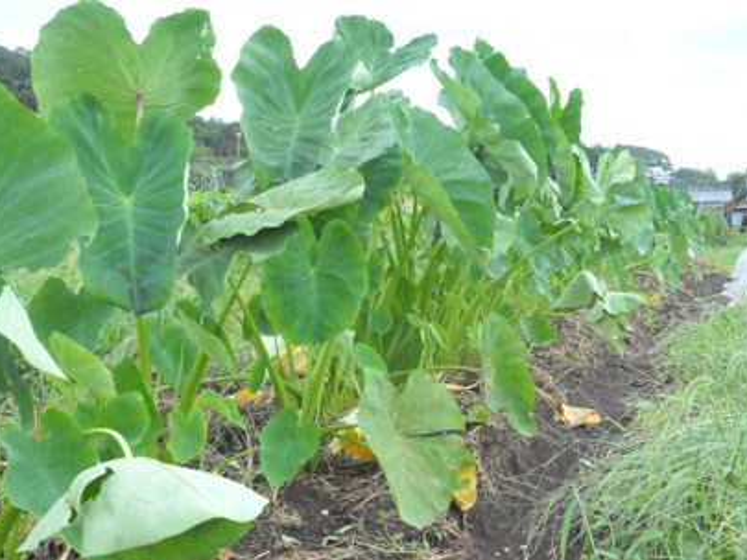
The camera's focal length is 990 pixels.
Operator: Distance of the large green taro leaf at x=146, y=520 from the lens? (Unit: centimeters) Number only.
Robot: 155
